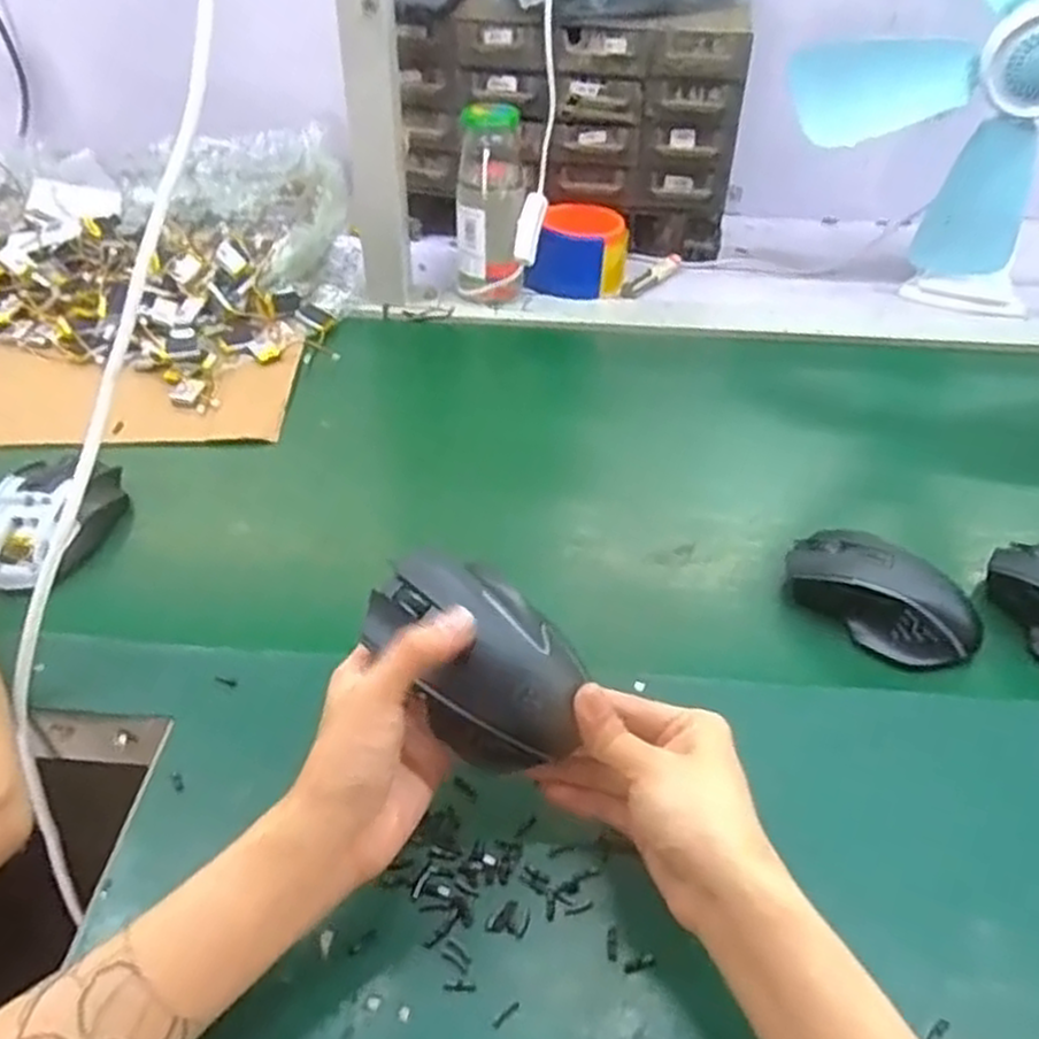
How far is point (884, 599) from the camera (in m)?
0.525
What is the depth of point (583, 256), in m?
0.843
